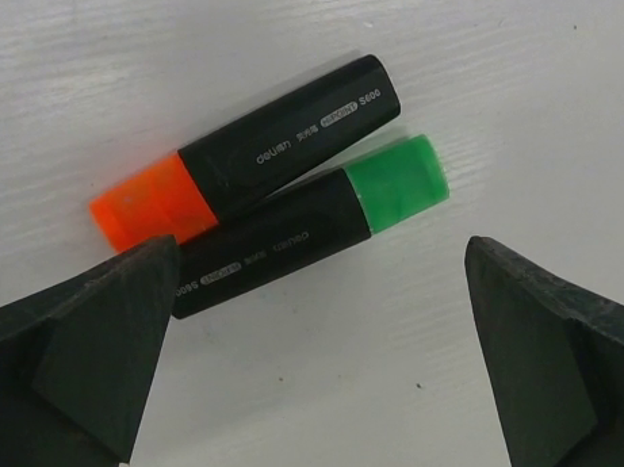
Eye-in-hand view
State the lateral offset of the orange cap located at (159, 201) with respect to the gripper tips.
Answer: 0.051 m to the left
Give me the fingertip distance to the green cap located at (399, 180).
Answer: about 0.046 m
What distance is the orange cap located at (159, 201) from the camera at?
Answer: about 0.163 m
